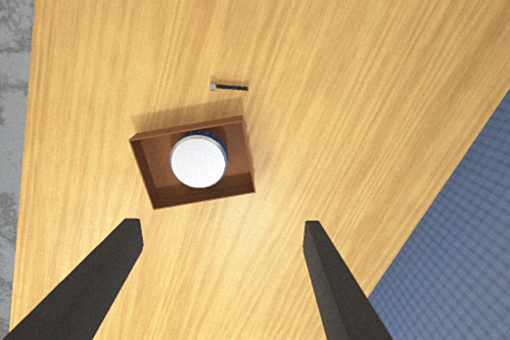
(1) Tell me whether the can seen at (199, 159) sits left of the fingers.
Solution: yes
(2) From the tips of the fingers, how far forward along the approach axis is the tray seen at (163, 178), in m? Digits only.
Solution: 0.29
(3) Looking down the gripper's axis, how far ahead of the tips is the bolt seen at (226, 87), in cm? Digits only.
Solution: 29
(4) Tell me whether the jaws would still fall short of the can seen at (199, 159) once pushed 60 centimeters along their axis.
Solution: no
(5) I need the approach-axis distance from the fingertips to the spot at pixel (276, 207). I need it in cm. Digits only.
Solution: 30
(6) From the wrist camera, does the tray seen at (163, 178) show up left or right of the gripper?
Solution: left
